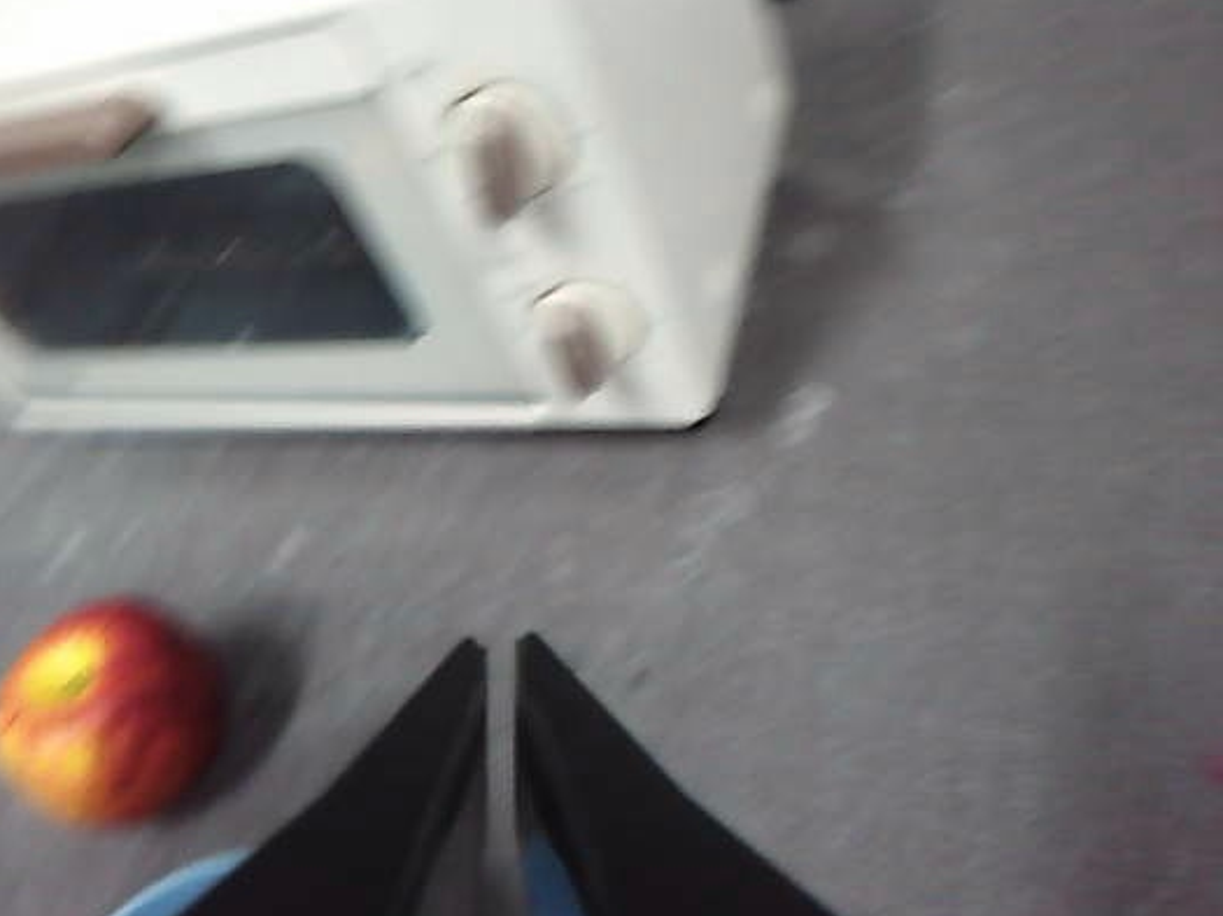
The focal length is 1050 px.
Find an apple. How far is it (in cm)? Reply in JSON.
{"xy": [103, 712], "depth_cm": 33.8}
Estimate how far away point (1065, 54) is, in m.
0.496
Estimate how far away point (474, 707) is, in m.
0.102
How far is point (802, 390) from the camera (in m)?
0.407
